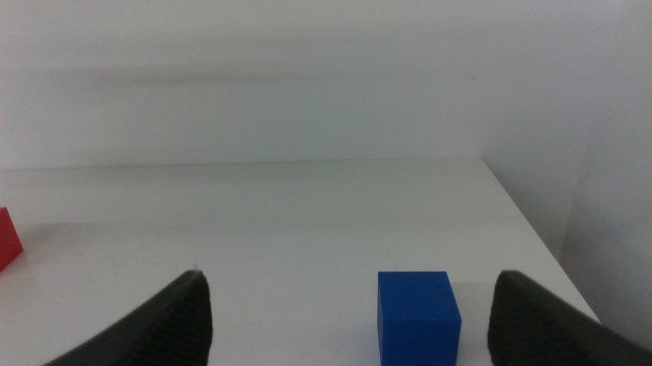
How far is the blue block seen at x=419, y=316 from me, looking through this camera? 29.6 centimetres
